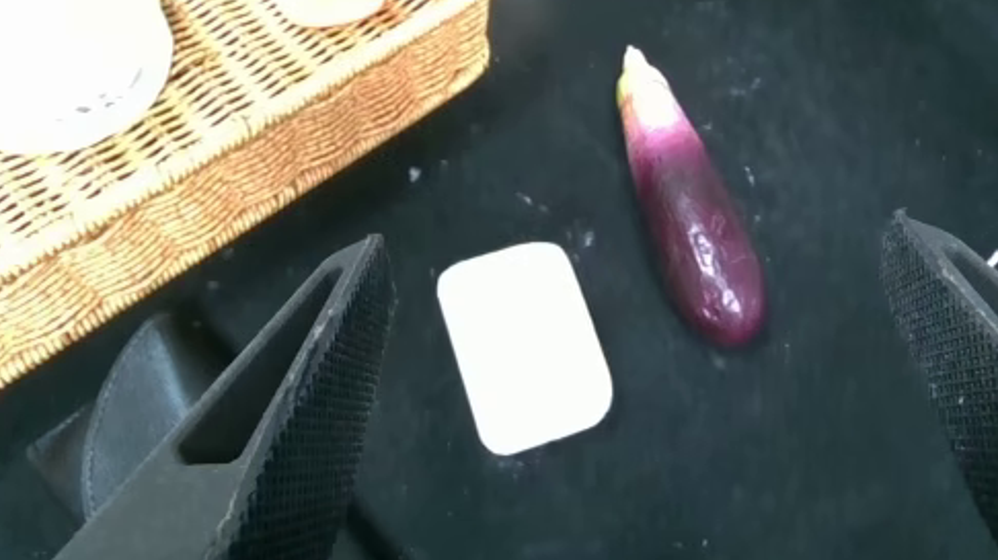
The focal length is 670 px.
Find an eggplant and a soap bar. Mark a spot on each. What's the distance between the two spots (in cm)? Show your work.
Eggplant: at (711, 271), depth ≈ 29.9 cm
Soap bar: at (524, 341), depth ≈ 28.2 cm
Gap in the image plane ≈ 8.8 cm
Depth gap = 29.9 - 28.2 = 1.7 cm
Straight-line distance = √(gap in the image plane² + depth gap²) = √(8.8² + 1.7²) = 9.0 cm
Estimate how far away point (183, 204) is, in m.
0.26
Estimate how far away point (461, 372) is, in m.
0.29
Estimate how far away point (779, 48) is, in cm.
40.0
